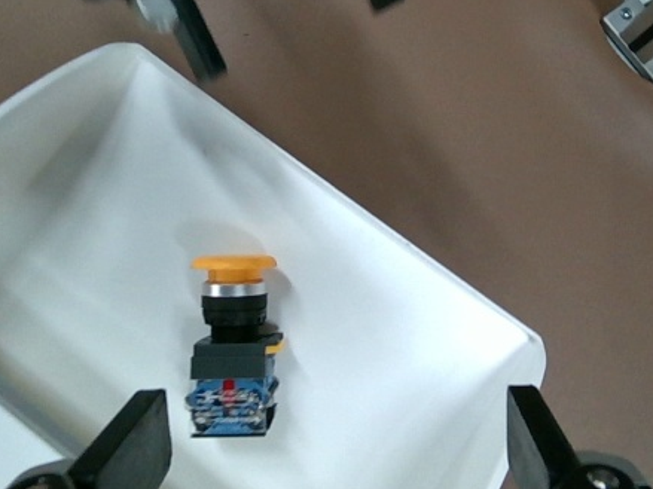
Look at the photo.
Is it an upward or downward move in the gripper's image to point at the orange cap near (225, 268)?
Needs to go up.
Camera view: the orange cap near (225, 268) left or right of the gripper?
Left!
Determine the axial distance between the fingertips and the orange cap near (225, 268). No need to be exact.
Something like 4 inches.
